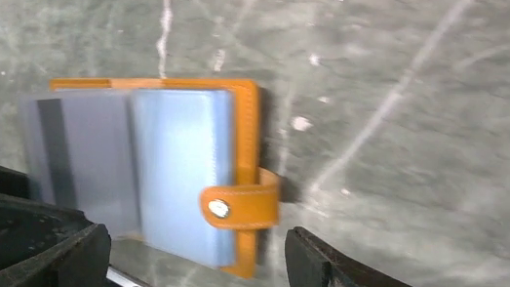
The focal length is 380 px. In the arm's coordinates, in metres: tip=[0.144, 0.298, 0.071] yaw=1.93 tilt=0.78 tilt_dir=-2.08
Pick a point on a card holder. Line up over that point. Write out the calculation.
Card holder: at (242, 207)
Where the gripper would land: (244, 206)
Gap right in the image ≈ -0.001 m
Gap up in the image ≈ -0.001 m
Image right, in the arm's axes = (cos(yaw), sin(yaw)) = (cos(1.93), sin(1.93)) = (-0.352, 0.936)
Image up, in the arm's axes = (-sin(yaw), cos(yaw)) = (-0.936, -0.352)
Move = gap right × image right + gap up × image up = -0.001 × (-0.352, 0.936) + (-0.001) × (-0.936, -0.352) = (0.001, -0.001) m
New position = tip + move = (0.144, 0.298) + (0.001, -0.001) = (0.145, 0.297) m
Length of the move = √(0.001² + (-0.001)²) = 0.001 m
Lined up to begin with (within 0.02 m)? 0.001 < 0.02, so yes
